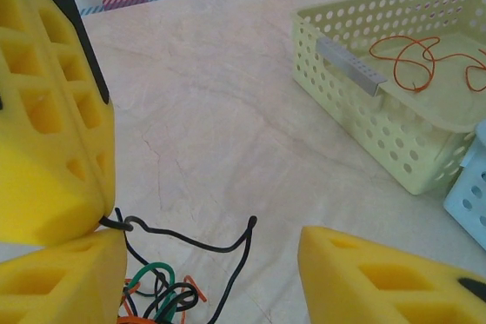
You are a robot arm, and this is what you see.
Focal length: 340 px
Does the part of the green basket at [417, 133] fall inside the right half of the frame? Yes.
To get the green basket at [417, 133] more centred, should the arm rotate the camera a bit right? Yes.
In a left-to-right mirrored copy of this picture, which half holds the part of the light blue basket at [466, 202]: left or right? Left.
